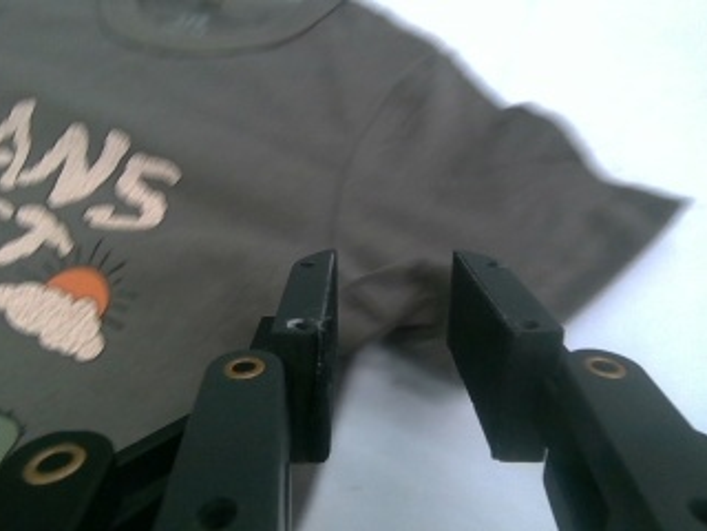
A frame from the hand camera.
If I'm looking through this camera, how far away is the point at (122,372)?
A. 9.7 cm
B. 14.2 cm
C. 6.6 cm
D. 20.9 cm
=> B. 14.2 cm
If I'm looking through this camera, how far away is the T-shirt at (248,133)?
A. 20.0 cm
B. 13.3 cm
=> A. 20.0 cm
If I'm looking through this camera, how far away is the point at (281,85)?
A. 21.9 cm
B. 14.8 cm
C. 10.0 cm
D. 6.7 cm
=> A. 21.9 cm
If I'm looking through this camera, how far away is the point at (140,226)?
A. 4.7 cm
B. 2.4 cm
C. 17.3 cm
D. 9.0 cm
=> C. 17.3 cm
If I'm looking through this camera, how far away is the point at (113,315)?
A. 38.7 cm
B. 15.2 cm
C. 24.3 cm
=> B. 15.2 cm
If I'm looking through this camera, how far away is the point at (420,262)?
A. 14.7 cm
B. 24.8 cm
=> A. 14.7 cm
